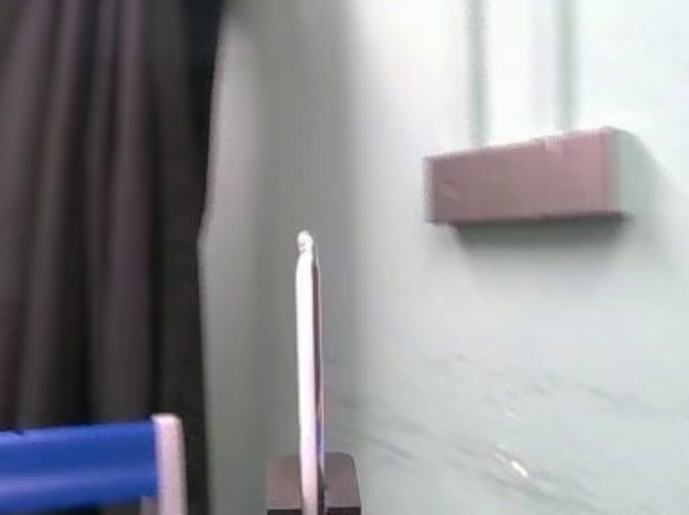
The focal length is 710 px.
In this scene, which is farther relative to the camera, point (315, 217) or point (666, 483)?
point (315, 217)

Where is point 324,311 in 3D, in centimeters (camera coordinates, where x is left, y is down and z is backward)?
(3.5, 9.0, -120.5)

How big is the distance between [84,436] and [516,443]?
19.46 inches

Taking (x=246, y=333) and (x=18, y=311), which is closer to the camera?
(x=18, y=311)

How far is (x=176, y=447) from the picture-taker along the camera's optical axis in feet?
2.281

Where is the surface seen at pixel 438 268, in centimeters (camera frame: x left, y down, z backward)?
(-12.4, 1.4, -97.6)

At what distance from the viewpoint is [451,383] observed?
0.957 m

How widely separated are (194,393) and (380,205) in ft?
1.294

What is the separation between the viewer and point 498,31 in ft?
2.912

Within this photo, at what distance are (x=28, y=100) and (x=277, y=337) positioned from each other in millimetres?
621

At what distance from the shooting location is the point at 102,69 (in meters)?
1.100

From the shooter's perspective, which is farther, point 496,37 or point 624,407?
point 496,37

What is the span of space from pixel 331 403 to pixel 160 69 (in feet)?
1.974

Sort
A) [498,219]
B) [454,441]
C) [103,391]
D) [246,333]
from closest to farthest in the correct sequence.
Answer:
[498,219], [454,441], [103,391], [246,333]

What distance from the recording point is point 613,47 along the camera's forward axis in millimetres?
760

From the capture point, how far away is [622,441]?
75.9 centimetres

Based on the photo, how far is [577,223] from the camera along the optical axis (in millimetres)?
801

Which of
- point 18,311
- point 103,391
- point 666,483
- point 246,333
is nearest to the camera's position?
point 666,483

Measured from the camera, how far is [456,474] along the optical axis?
949mm

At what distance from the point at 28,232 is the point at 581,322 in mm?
892

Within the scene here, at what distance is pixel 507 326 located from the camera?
882 mm

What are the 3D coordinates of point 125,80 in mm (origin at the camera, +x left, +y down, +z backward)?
(334, -271, -1049)

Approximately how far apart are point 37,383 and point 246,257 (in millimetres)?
482
